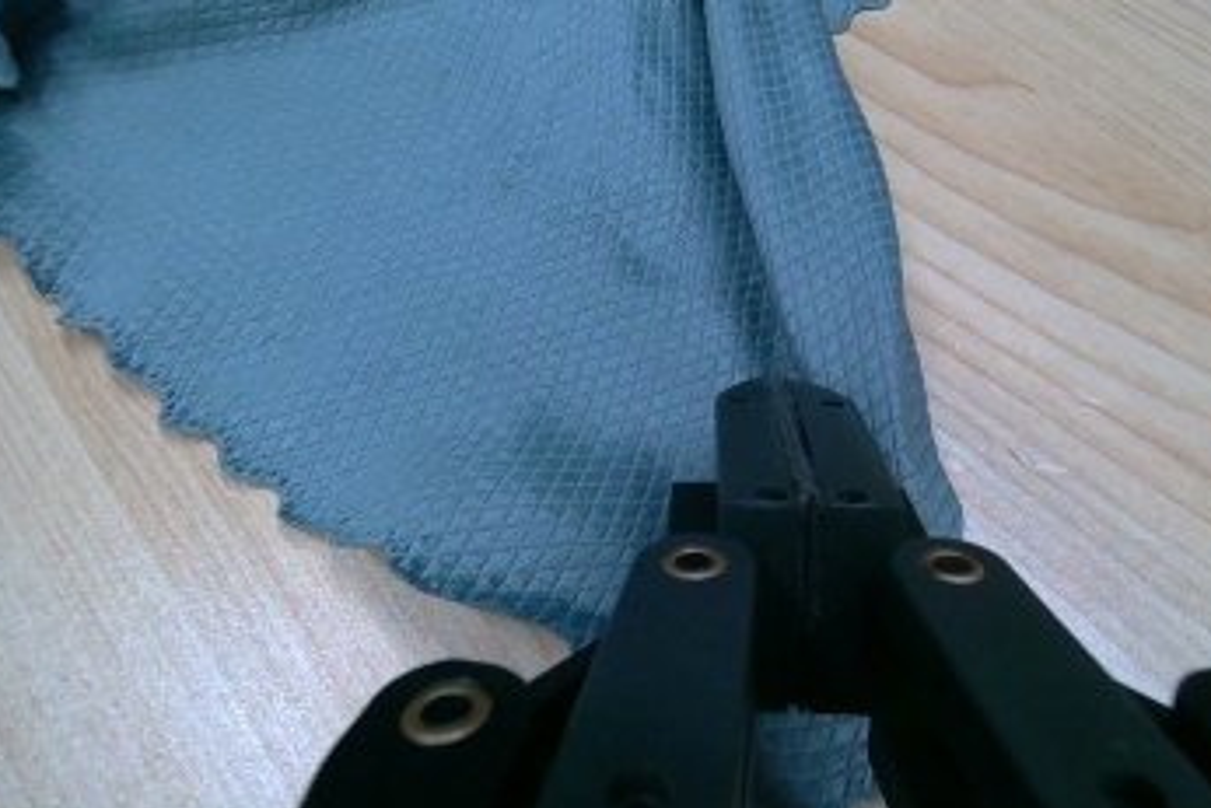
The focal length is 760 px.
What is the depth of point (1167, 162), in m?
0.149
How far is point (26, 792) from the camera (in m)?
0.092
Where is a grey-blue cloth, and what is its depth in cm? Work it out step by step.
Location: (435, 229)
Edge pixels: (68, 321), (904, 321)
Size in pixels = 904 - 68 = 836 px
Actual size ≈ 12.4 cm
Depth = focal length * actual size / size in pixels = 760 * 12.4 / 836 = 11.3 cm
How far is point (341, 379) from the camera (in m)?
0.102
